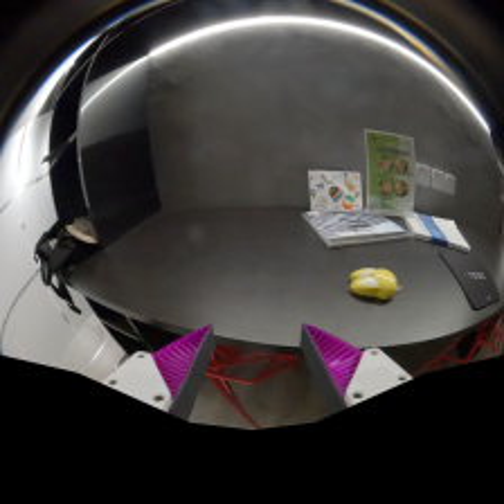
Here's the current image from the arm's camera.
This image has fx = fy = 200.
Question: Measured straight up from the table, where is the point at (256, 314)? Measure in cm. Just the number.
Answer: 0.0

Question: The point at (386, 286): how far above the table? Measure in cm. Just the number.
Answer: 2.6

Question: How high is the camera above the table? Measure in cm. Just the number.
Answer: 23.8

